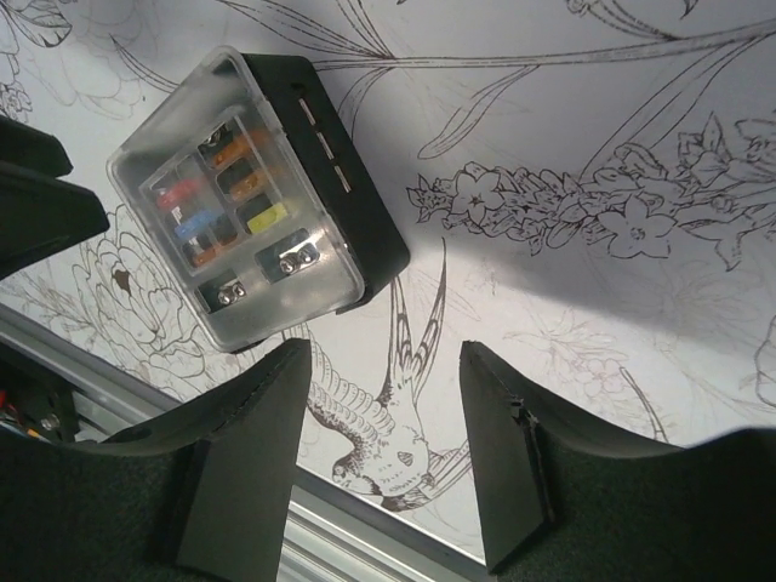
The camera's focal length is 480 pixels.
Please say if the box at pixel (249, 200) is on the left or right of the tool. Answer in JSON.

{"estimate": "left"}

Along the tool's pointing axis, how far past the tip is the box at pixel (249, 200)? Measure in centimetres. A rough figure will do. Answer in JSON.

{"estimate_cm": 5}

